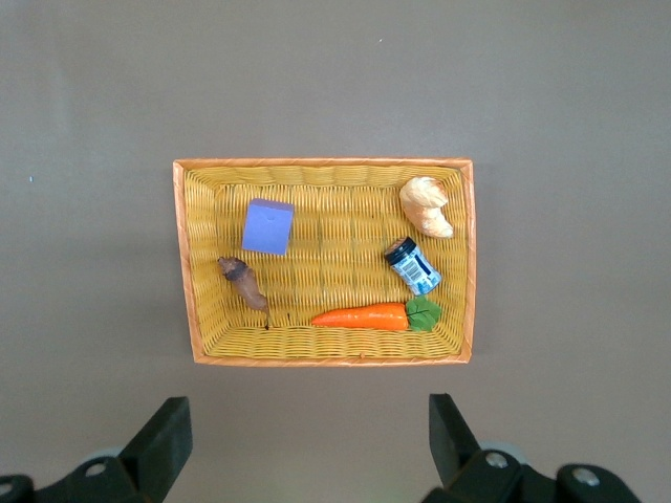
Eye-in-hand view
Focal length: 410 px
What's the depth of the orange basket at pixel <190, 262> in this frame? Roughly is fine. Answer in a sentence.

Its depth is about 21 inches.

The surface at <354, 85> to the surface at <305, 150>, how far? Roughly is fine. Answer in a sentence.

That's roughly 5 inches.

Depth of the surface at <429, 237> from the viewer? Roughly is fine. Answer in a sentence.

The surface at <429, 237> sits about 23 inches away.

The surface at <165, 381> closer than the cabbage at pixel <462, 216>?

I don't see the cabbage anywhere in the frame.

